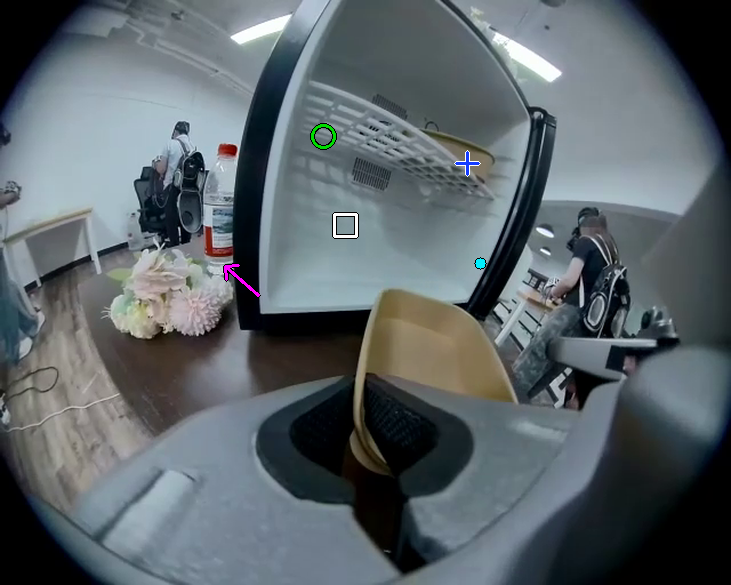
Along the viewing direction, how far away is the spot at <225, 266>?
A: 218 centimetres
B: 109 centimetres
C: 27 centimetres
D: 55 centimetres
C
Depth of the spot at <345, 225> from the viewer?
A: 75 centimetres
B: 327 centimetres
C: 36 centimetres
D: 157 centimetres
C
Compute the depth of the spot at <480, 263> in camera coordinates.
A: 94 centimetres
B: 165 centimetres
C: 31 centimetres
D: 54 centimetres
C
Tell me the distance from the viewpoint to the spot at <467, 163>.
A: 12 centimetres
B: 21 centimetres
B
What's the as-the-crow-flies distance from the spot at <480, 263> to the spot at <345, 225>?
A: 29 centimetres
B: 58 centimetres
A
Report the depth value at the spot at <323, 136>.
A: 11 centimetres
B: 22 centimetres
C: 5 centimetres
B
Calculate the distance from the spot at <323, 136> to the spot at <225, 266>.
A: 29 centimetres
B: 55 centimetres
A
